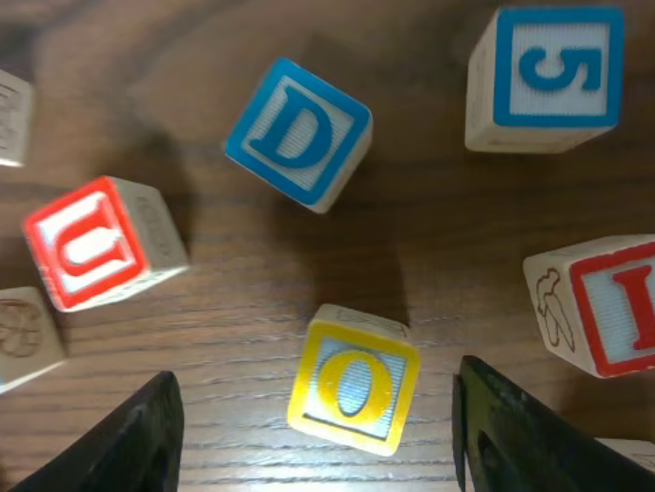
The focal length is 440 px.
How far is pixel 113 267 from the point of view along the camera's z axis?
0.399 ft

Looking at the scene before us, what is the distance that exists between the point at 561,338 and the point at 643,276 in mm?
27

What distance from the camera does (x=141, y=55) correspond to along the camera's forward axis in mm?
155

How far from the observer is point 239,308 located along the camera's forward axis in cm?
15.1

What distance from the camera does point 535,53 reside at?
11.3 centimetres

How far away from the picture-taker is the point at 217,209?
152 mm

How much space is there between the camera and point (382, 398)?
11.5 cm

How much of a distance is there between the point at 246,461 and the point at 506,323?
98 mm

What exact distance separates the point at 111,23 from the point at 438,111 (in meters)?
0.121

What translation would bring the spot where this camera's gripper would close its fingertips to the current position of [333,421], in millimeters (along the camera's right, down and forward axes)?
(6, 12, 23)

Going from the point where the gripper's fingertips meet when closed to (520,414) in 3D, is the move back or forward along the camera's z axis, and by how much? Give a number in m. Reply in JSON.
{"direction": "back", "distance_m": 0.022}

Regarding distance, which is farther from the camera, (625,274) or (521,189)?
(521,189)

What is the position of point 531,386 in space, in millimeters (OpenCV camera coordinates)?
(65, 44, 143)

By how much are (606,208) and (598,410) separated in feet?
0.207

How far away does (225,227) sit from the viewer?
15.1cm

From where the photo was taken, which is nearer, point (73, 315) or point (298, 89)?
point (298, 89)

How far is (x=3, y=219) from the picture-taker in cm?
15.6

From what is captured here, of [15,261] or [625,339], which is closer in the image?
[625,339]

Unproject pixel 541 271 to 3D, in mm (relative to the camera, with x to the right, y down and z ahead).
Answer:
(61, 7, 129)

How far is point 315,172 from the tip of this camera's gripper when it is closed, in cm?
5.8

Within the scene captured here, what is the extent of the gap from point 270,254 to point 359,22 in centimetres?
8.4

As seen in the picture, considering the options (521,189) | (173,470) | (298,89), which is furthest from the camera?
(521,189)

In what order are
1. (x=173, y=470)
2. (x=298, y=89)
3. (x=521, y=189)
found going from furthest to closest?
(x=521, y=189), (x=298, y=89), (x=173, y=470)

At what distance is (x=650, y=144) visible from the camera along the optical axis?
0.460 ft

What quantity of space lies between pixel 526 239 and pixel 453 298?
0.096 feet

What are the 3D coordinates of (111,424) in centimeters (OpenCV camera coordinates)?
(-3.4, 2.8, 6.7)

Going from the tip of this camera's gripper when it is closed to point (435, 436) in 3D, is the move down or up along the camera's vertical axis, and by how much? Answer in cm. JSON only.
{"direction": "down", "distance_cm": 2.8}
